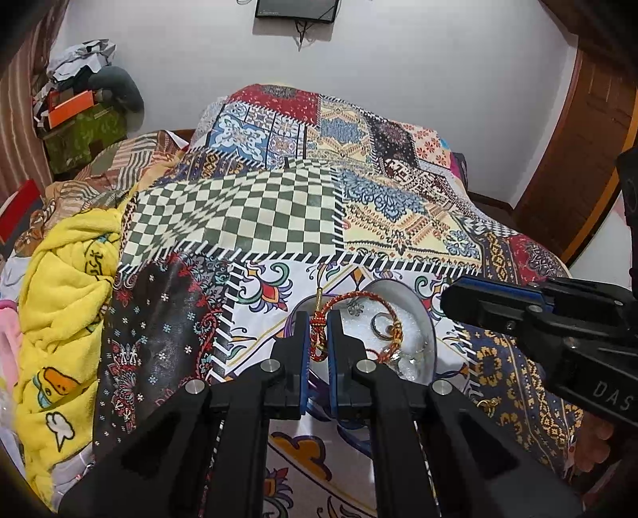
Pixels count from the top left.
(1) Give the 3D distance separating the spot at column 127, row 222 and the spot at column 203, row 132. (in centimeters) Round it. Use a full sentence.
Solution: The actual distance between the spot at column 127, row 222 and the spot at column 203, row 132 is close to 27cm.
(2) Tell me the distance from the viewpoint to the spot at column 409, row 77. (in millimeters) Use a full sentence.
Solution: Seen from the camera, the spot at column 409, row 77 lies at a depth of 1037mm.
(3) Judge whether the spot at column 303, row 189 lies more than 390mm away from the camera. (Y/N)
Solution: N.
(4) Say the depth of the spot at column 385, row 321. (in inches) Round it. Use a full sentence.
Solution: The spot at column 385, row 321 appears at a camera distance of 6in.
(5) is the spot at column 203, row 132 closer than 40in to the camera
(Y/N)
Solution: Y.
